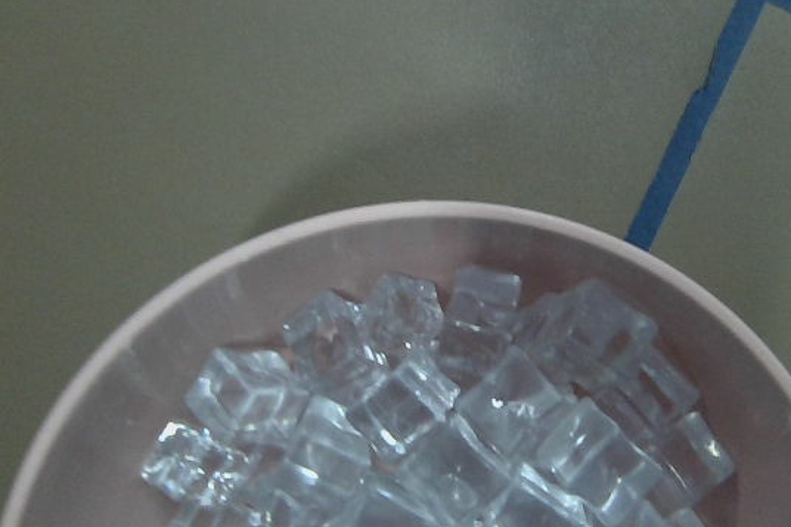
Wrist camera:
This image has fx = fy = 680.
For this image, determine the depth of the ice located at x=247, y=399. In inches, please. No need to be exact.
8 inches
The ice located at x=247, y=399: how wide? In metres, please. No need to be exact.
0.03 metres
